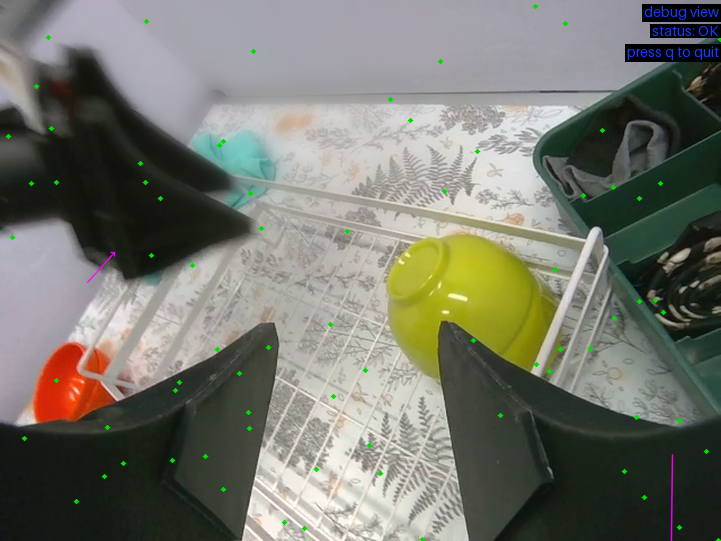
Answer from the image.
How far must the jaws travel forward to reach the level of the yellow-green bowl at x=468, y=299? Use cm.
8.9 cm.
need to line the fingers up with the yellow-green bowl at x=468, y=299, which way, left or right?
Right.
